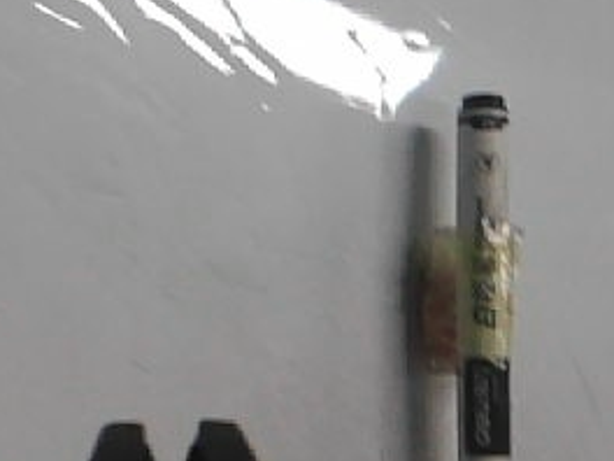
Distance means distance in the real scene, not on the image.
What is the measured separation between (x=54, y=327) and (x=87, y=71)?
0.07 metres

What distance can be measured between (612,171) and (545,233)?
0.126 feet

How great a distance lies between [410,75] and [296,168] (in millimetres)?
53

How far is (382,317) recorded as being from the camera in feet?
1.16

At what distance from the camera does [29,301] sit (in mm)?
293

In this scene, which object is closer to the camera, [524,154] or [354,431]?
[354,431]

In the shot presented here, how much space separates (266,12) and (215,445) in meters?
0.25

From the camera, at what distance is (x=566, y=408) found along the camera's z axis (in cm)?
38.6

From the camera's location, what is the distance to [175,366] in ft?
1.03

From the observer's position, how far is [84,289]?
30.2cm

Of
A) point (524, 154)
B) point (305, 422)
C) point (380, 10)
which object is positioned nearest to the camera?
point (305, 422)

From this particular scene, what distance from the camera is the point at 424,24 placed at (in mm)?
371

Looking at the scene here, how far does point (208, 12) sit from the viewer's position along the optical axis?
32.9cm

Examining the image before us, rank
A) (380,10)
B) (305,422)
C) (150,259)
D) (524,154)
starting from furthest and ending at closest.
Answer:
(524,154)
(380,10)
(305,422)
(150,259)

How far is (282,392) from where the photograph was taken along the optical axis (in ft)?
1.09

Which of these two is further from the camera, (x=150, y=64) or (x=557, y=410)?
(x=557, y=410)

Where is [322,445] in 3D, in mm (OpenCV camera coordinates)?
(4, 62, 338)

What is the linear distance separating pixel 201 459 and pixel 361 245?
0.25m

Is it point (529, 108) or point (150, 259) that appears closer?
point (150, 259)

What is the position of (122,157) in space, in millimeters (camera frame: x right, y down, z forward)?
(-51, -20, 310)

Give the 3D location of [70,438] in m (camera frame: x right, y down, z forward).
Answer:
(-0.062, 0.054, 0.297)

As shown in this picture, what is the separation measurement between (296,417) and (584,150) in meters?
0.14

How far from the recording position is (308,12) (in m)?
0.35
